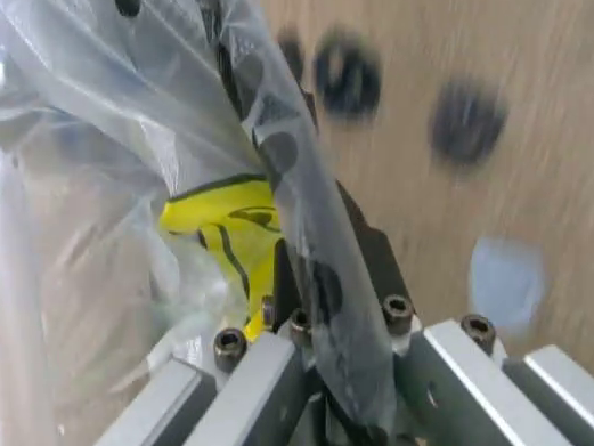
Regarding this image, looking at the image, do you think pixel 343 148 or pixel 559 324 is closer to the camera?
pixel 559 324

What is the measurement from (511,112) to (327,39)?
18.7 cm

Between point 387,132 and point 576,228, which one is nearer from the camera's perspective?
point 576,228

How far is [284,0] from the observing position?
429 mm

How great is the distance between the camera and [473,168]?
0.325 meters

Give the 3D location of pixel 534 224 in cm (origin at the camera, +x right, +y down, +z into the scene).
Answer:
(19.0, 0.1, 30.1)

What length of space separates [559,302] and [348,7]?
285 millimetres

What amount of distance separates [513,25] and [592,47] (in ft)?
0.196

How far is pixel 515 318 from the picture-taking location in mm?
291

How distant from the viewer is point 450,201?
1.075ft

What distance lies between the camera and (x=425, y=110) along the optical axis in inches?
13.76

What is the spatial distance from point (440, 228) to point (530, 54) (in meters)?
0.137

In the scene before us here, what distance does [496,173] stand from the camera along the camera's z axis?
0.318 metres

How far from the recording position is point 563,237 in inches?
11.49

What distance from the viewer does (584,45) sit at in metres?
0.310

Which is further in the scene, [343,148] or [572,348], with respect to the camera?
[343,148]

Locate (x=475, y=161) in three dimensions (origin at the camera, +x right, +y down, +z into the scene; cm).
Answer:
(15.5, -4.0, 32.5)

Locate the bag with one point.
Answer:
(208, 171)
